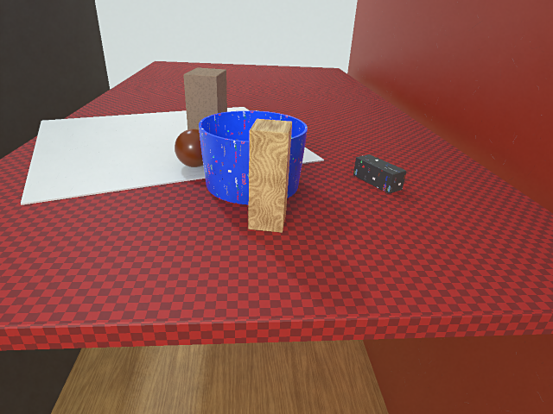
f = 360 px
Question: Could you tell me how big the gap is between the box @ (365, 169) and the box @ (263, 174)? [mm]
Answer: Around 159 mm.

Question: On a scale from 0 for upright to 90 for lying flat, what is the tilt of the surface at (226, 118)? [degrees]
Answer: Around 2°.

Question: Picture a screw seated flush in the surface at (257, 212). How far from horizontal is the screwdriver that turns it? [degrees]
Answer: Around 0°.

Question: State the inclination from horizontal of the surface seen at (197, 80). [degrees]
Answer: Around 90°.

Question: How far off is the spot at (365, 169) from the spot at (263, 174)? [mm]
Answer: Around 214 mm.

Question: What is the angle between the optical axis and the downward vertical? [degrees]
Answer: Around 61°.

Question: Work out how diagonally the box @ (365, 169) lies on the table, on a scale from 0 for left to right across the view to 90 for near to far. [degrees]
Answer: Around 57°.

